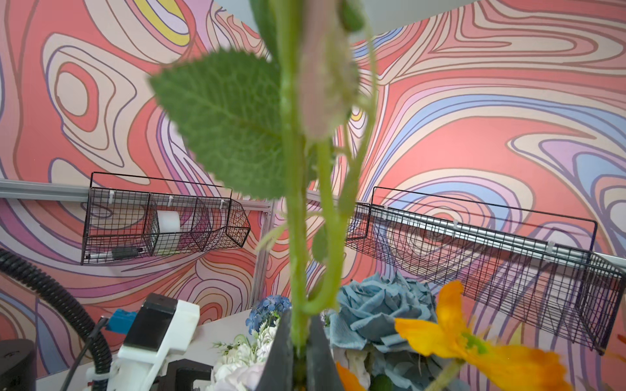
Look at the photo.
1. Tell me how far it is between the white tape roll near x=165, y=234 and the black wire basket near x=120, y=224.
166 mm
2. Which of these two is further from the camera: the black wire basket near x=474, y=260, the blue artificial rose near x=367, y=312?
the black wire basket
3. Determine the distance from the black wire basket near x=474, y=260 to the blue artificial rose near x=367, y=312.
413 mm
